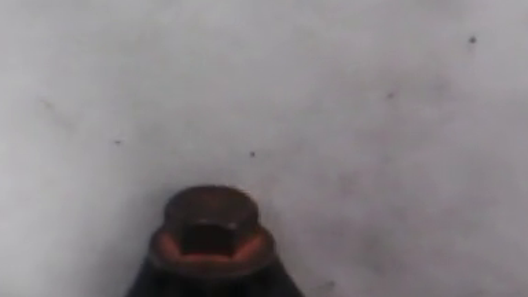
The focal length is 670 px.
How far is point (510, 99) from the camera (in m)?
0.116
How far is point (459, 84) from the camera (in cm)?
11.5
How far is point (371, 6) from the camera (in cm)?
11.1
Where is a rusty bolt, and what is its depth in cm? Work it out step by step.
Location: (211, 238)
Endpoints: (156, 233), (268, 233)
Apparent size = 268 - 156 = 112 px
True size ≈ 1.9 cm
Distance from the camera = focal length × true size / apparent size = 670 × 1.9 / 112 = 11.4 cm
